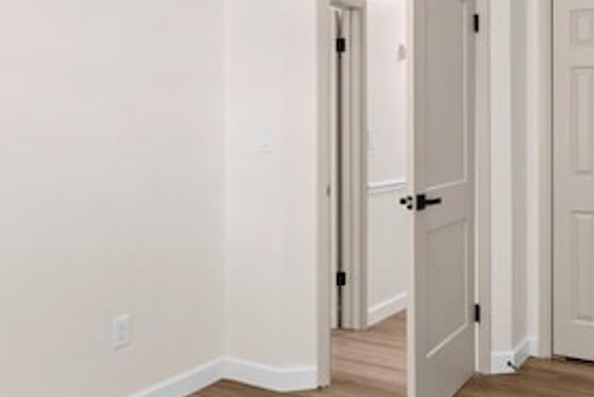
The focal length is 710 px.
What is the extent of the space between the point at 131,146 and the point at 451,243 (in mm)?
1468

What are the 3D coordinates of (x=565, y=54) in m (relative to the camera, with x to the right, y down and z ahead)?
(1.41, -0.75, 3.54)

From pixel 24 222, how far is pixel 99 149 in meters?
0.42

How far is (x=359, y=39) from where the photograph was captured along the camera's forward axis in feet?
13.9

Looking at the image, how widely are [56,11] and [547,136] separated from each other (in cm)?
240

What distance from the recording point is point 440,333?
10.3 ft

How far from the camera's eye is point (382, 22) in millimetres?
4497

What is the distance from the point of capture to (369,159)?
4495 millimetres

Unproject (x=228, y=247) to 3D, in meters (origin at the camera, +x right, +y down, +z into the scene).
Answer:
(-0.32, 0.23, 3.65)

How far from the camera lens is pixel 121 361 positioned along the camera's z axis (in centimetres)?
320

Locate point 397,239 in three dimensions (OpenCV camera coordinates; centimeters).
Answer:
(69, 27, 479)

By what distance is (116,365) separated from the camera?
10.4ft

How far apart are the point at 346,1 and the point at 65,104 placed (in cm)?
183

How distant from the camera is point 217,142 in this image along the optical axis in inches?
141

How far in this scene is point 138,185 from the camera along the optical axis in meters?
3.20

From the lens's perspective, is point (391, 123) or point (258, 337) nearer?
point (258, 337)

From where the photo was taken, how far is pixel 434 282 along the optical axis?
10.1ft

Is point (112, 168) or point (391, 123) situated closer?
point (112, 168)

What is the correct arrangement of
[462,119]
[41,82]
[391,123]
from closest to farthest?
1. [41,82]
2. [462,119]
3. [391,123]

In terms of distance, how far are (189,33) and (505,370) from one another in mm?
2239

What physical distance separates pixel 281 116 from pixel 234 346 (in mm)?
1159

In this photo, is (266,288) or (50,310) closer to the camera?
(50,310)

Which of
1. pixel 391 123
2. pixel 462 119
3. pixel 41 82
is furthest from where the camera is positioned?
pixel 391 123
